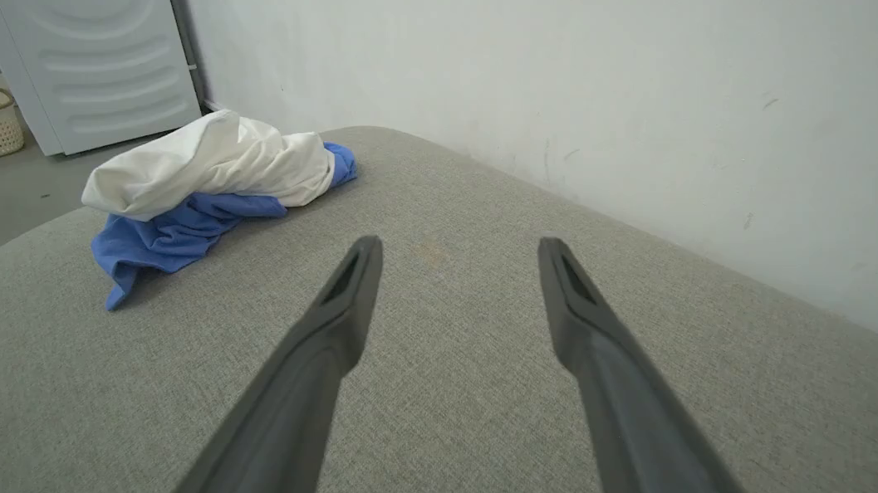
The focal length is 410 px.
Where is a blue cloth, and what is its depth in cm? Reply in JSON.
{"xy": [162, 244], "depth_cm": 31.4}
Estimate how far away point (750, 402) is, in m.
0.229
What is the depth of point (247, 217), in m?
0.369
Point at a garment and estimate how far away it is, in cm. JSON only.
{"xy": [225, 154], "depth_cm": 33.3}
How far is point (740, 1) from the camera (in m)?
0.371
